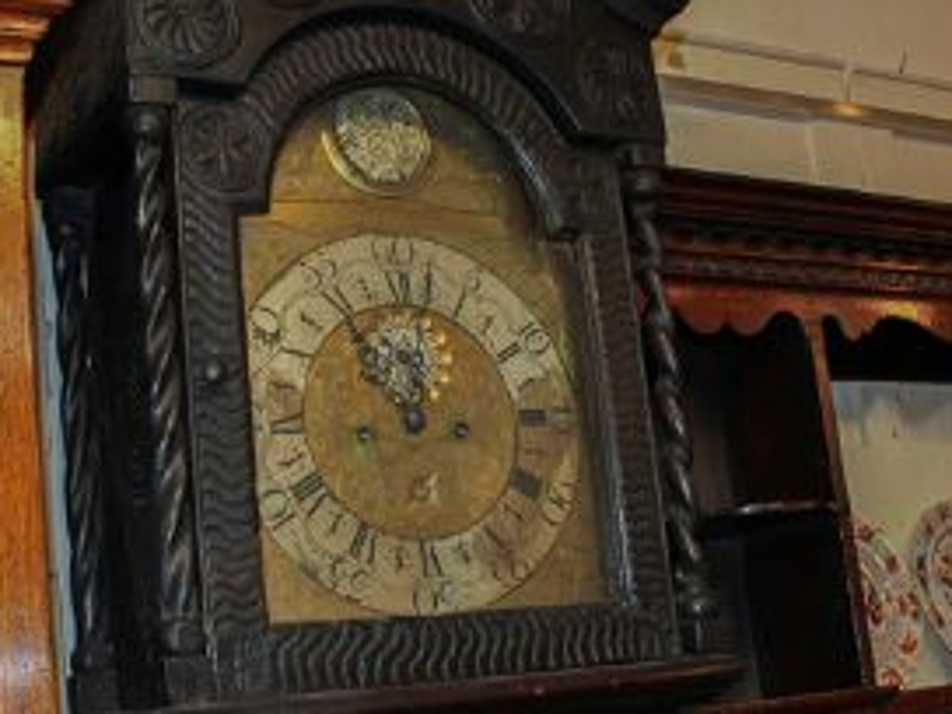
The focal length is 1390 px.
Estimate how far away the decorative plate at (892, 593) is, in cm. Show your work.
Edge pixels: (876, 527), (901, 689)
Physical size ~ 21.4 cm
Size in the image = sqrt((901 - 876)**2 + (689 - 527)**2) = 164 px
Distance from the camera = focal length * physical size / size in the image = 1390 * 21.4 / 164 = 181.4 cm
